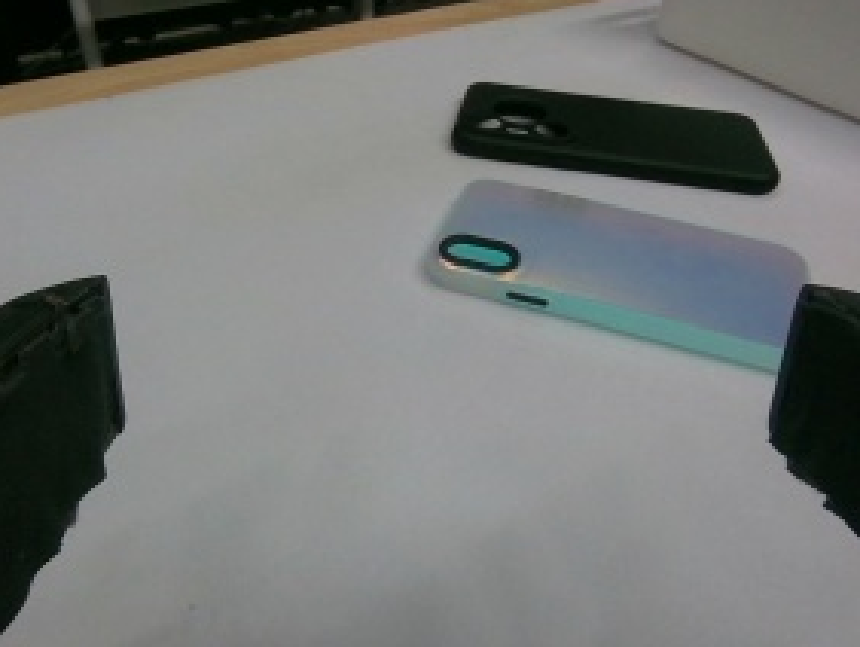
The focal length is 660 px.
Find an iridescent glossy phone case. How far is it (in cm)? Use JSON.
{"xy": [690, 288], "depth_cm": 26.5}
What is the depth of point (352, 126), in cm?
36.9
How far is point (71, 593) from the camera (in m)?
0.168
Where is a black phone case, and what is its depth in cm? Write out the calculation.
Pixel: (672, 144)
Opposite edges: (461, 115), (769, 157)
Size in the image = √((769 − 461)² + (157 − 115)²) = 311 px
Physical size ≈ 16.0 cm
Depth = focal length × physical size / size in the image = 660 × 16.0 / 311 = 34.0 cm
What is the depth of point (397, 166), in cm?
33.7
